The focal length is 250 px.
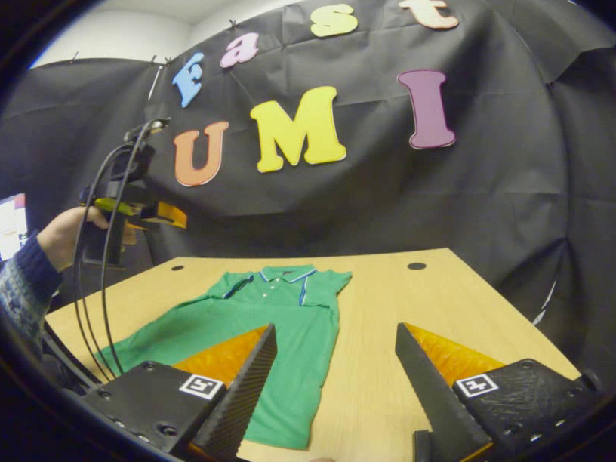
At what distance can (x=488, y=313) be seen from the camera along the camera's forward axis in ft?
1.075

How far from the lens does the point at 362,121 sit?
0.689m

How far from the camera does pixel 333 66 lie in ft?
2.213

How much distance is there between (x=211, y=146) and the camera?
0.926m

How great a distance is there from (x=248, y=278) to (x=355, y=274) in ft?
0.994

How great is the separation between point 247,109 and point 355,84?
0.440 meters

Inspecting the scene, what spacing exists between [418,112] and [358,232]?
19.77 inches

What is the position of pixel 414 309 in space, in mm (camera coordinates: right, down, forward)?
(205, 178, 418)

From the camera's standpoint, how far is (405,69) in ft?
1.902

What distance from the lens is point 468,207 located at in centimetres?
63.0

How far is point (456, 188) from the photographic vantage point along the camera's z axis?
2.092 feet

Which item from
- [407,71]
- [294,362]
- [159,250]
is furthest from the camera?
[159,250]

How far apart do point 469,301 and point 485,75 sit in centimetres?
79.2

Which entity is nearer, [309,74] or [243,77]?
[309,74]

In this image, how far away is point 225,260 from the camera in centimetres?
90.3

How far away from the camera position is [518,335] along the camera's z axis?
23.8 cm

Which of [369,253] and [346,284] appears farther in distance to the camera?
[369,253]

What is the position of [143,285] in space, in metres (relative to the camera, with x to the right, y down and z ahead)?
(-0.582, 0.218, 0.673)

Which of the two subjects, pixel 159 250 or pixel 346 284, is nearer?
pixel 346 284

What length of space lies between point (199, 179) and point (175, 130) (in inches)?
14.45

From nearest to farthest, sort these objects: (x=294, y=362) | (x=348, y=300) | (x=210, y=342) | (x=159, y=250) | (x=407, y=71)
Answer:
(x=294, y=362) < (x=210, y=342) < (x=348, y=300) < (x=407, y=71) < (x=159, y=250)

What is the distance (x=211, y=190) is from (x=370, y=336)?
0.871 meters

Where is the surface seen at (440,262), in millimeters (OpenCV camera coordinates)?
(377, 106, 612)
